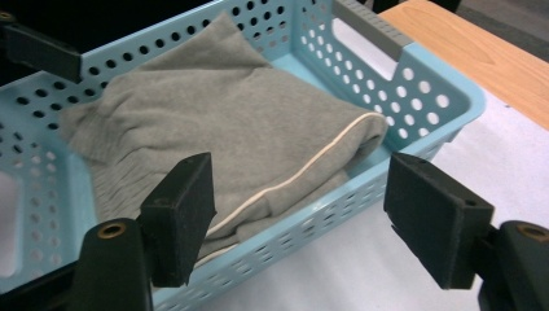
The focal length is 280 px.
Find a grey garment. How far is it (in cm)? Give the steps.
Position in the image: (205, 100)
Endpoints: (95, 207), (304, 83)
Apparent size = sqrt((304 - 95)^2 + (207 - 83)^2) = 243 px
Physical size: about 20.1 cm
Distance from the camera = focal length * physical size / apparent size = 280 * 20.1 / 243 = 23.2 cm
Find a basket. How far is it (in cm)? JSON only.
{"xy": [427, 100], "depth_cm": 18.0}
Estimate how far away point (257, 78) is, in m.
0.266
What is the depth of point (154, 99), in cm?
22.2
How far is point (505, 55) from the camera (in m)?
0.302
